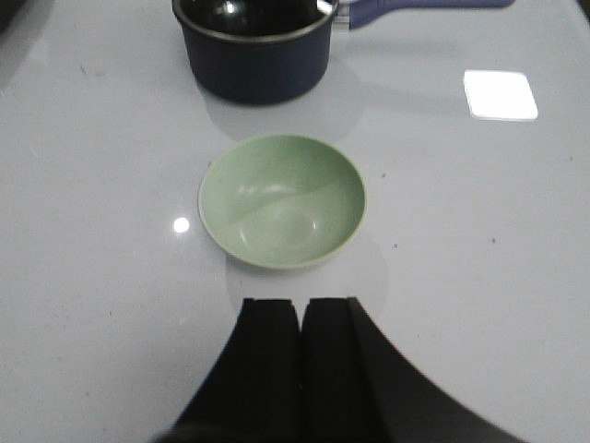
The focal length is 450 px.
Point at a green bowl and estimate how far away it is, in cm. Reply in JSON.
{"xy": [281, 197], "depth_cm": 42.3}
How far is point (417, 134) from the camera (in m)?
0.488
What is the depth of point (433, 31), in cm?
59.4
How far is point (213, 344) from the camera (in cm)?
35.7
